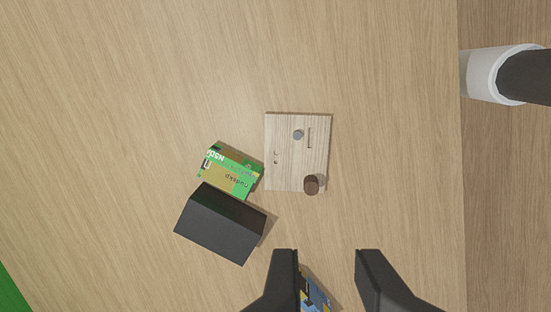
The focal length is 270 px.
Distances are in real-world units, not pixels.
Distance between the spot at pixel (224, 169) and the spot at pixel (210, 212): 0.08 m
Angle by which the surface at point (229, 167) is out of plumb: 90 degrees
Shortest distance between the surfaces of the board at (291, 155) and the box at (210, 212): 0.05 m
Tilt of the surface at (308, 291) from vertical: 0 degrees
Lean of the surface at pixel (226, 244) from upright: 90 degrees
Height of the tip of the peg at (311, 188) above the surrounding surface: 0.03 m
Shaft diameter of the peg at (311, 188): 0.03 m
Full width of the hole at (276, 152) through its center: 0.01 m
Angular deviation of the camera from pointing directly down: 19 degrees
